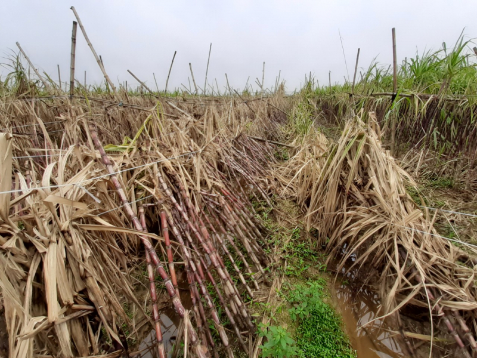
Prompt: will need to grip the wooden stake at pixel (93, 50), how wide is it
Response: 0.04 m

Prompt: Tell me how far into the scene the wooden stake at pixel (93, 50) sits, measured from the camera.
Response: 3.64 m

